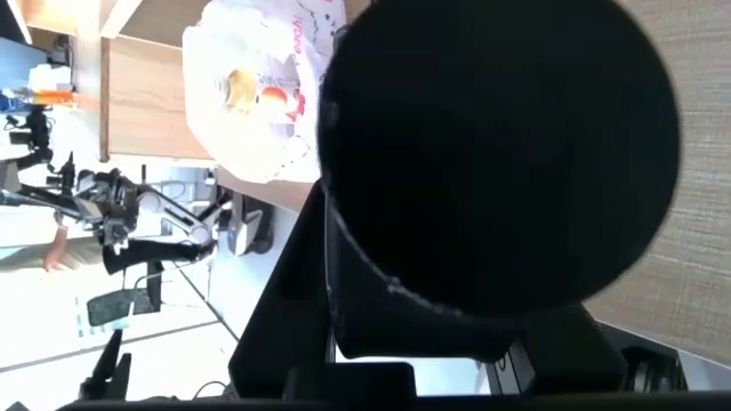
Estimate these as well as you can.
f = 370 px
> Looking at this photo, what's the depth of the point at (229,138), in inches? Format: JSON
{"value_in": 24.8}
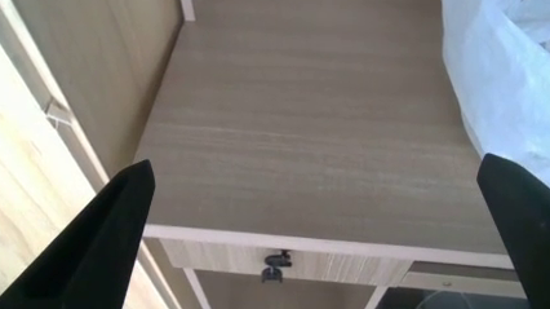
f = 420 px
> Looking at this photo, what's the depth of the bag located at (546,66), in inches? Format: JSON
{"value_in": 14.2}
